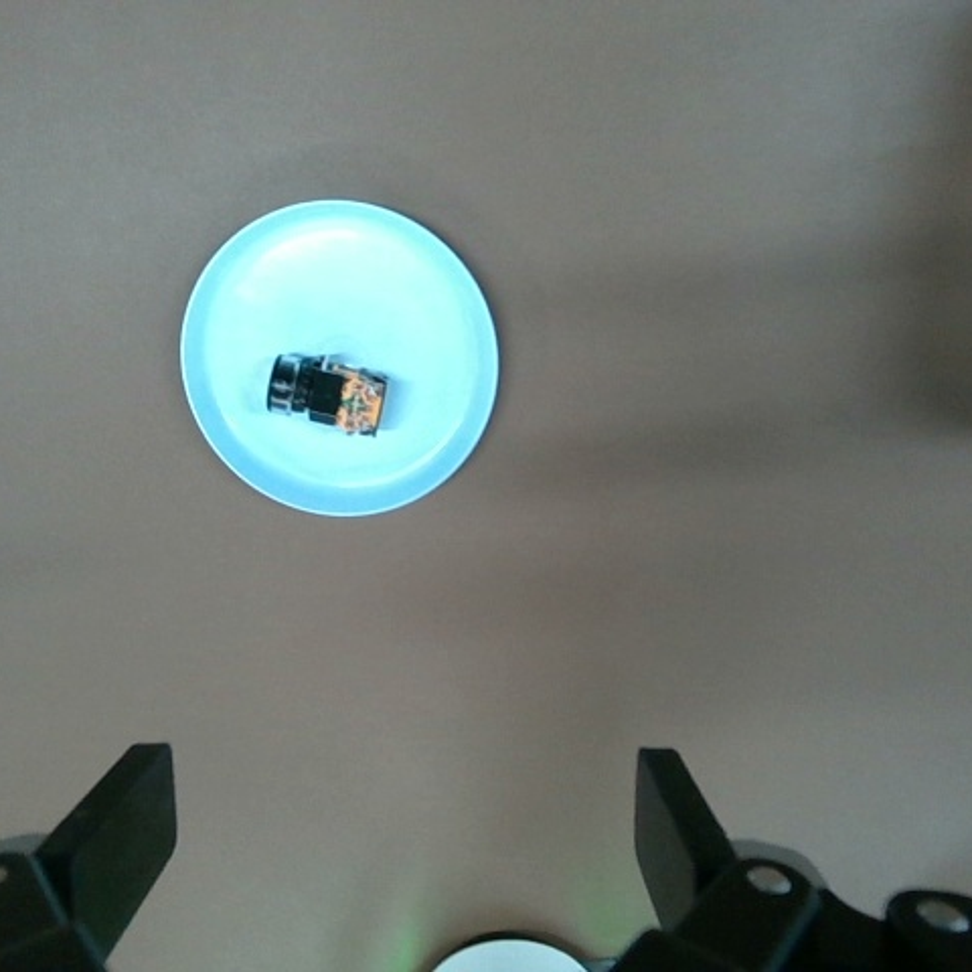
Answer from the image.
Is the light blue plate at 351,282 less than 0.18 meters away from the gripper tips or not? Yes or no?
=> no
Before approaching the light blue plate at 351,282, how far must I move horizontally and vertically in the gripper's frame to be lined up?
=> left by 0.050 meters / up by 0.160 meters
